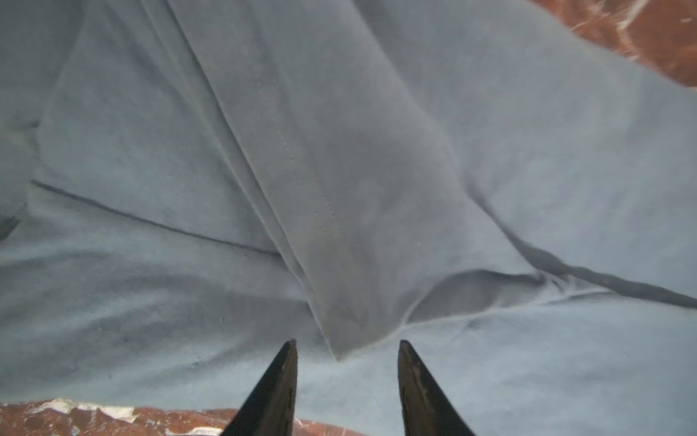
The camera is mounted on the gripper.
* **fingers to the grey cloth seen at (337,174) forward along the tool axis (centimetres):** 4.3
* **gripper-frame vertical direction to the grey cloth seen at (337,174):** up
